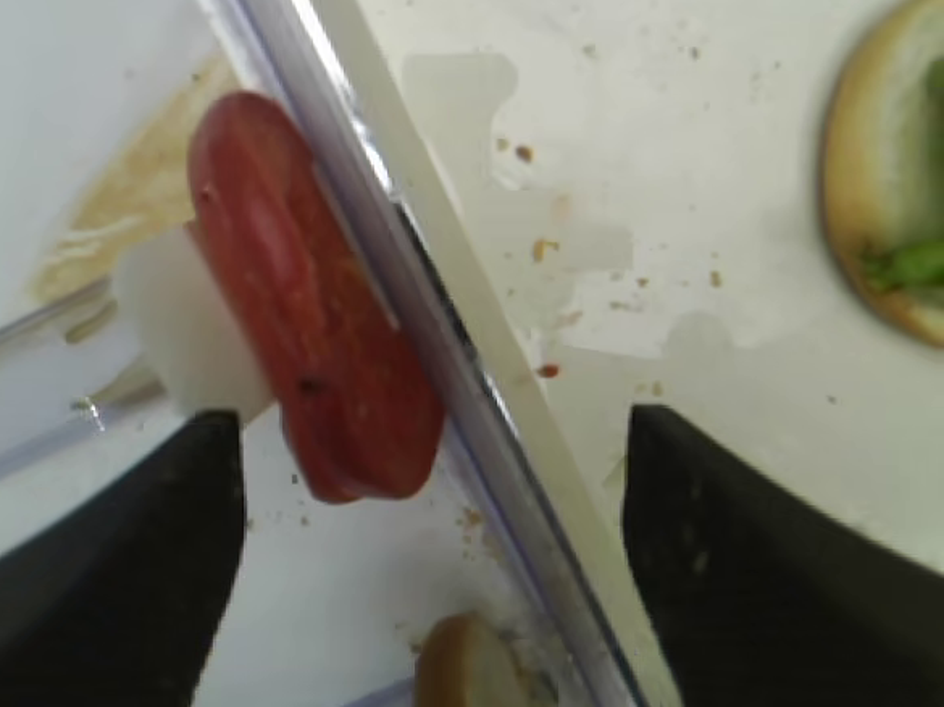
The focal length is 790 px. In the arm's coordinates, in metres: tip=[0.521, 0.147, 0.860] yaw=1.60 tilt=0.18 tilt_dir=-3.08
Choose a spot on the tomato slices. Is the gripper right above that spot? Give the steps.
Tomato slices: at (313, 304)
Going straight down, the gripper lands at: (433, 363)
Error right in the image ~ -0.022 m
Error up in the image ~ 0.019 m
Image right, in the arm's axes = (cos(yaw), sin(yaw)) = (cos(1.60), sin(1.60)) = (-0.029, 1.000)
Image up, in the arm's axes = (-sin(yaw), cos(yaw)) = (-1.000, -0.029)
Move = error right * image right + error up * image up = -0.022 * (-0.029, 1.000) + 0.019 * (-1.000, -0.029) = (-0.018, -0.023) m
New position = tip + move = (0.521, 0.147) + (-0.018, -0.023) = (0.503, 0.124) m
Length of the move = sqrt((-0.018)**2 + (-0.023)**2) = 0.029 m
Lined up (within 0.02 m)? 0.029 >= 0.02, so no
